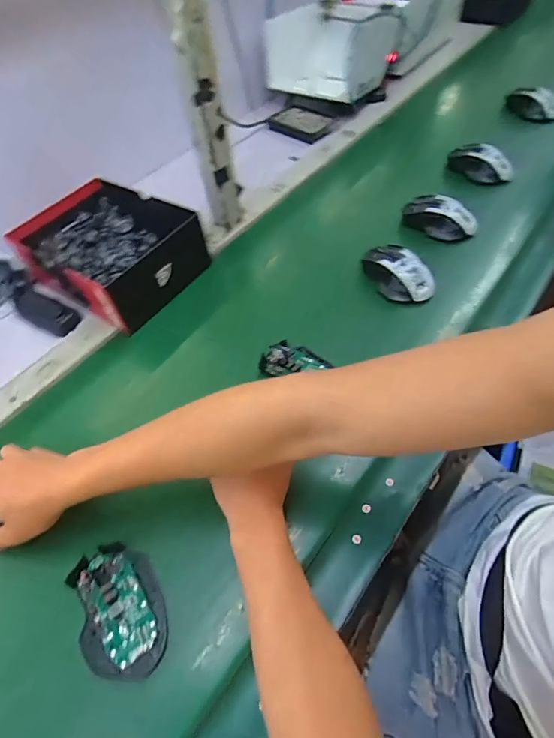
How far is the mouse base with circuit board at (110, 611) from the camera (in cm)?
38.9
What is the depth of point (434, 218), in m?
0.66
